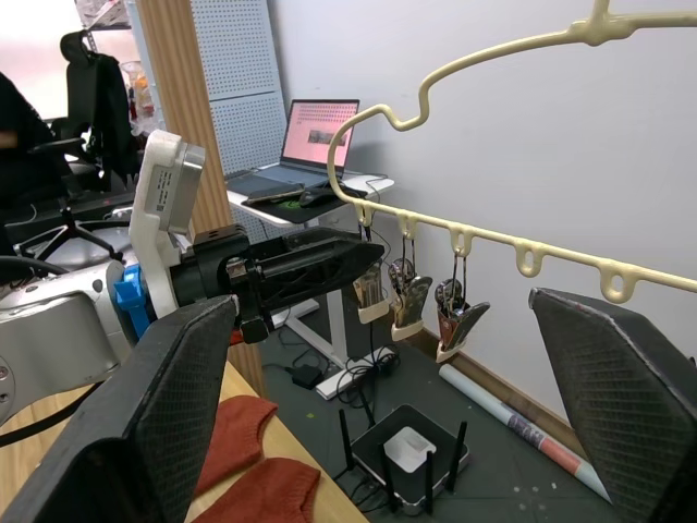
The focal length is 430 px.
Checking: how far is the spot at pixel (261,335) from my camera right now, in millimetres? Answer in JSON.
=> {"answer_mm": 230}
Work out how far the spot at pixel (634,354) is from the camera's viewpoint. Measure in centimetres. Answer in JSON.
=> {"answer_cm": 6.9}
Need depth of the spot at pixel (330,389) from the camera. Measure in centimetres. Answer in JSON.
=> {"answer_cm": 125.2}
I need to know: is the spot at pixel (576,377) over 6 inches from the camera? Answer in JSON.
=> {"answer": false}
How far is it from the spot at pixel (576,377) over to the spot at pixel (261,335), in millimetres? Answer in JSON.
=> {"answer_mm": 172}
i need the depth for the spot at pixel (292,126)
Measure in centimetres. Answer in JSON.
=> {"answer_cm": 145.8}
